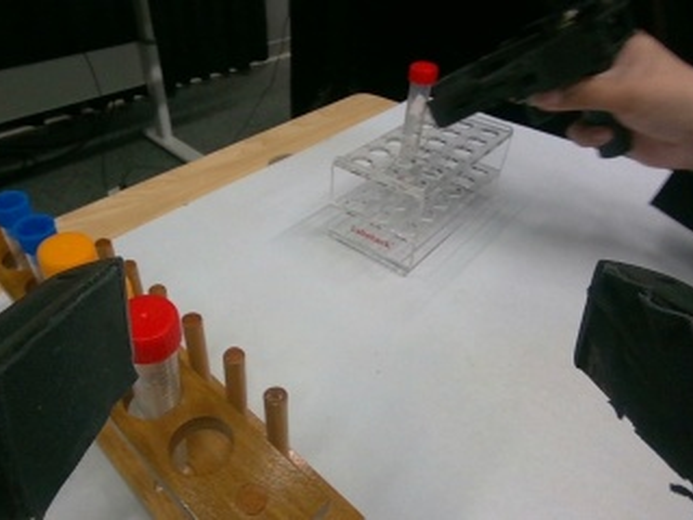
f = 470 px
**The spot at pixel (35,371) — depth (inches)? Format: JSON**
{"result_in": 2.3}

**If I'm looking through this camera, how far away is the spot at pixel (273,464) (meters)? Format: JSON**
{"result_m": 0.158}

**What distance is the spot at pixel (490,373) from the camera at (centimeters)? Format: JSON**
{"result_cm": 30.4}

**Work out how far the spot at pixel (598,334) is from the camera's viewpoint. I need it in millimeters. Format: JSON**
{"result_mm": 86}

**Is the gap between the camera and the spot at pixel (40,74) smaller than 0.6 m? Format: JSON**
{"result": false}

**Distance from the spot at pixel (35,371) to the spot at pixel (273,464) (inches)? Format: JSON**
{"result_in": 4.5}

